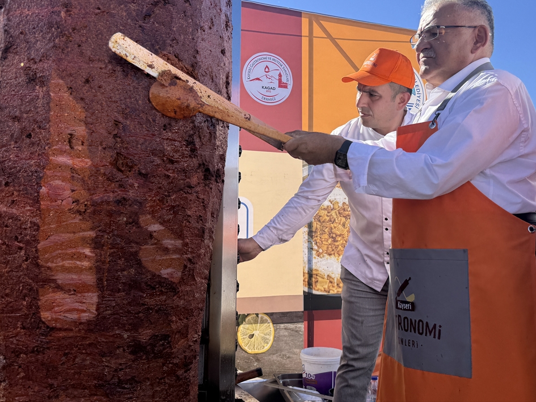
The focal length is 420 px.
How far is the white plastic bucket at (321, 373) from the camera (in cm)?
289.3
